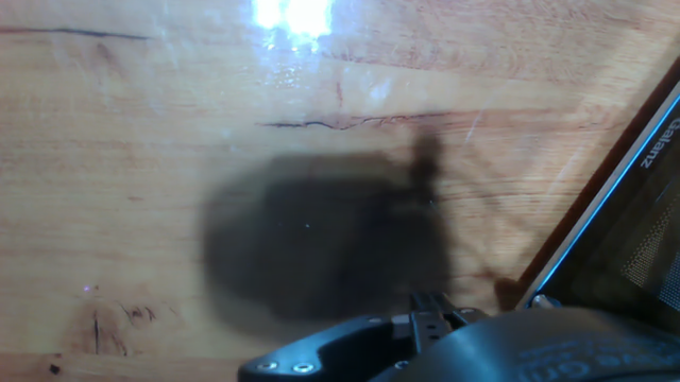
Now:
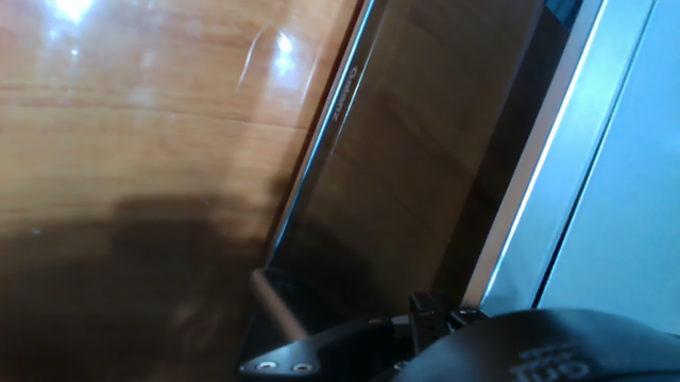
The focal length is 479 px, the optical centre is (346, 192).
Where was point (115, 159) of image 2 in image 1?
[481, 238]
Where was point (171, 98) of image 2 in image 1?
[526, 183]
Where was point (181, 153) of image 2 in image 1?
[532, 228]
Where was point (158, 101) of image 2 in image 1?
[516, 187]
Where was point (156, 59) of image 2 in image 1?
[516, 153]
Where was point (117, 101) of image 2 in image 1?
[484, 191]
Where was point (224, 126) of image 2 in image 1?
[569, 201]
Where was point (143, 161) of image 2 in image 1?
[502, 238]
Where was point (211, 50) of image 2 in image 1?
[561, 137]
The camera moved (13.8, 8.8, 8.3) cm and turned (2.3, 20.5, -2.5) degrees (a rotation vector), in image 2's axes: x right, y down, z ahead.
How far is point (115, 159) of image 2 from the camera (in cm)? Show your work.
In image 1: (481, 238)
Lens distortion: small
Without the rotation = (481, 238) rotated by (-2.3, -20.5, 2.5) degrees = (304, 258)
Parallax in x = 304 - 115 = 189 px
Pixels from centre = 304 - 346 = -42 px
Depth = (focal length * move right - pixels from centre * move ahead) / parallax = (479 * 13.8 - (-42) * 8.3) / 189 = (6610.2 - (-348.6)) / 189 = 6958.8 / 189 = 36.8 cm
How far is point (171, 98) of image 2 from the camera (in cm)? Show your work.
In image 1: (526, 183)
Lens distortion: small
Without the rotation = (526, 183) rotated by (-2.3, -20.5, 2.5) degrees = (347, 206)
Parallax in x = 347 - 171 = 176 px
Pixels from centre = 347 - 346 = 1 px
Depth = (focal length * move right - pixels from centre * move ahead) / parallax = (479 * 13.8 - 1 * 8.3) / 176 = (6610.2 - 8.3) / 176 = 6601.9 / 176 = 37.5 cm
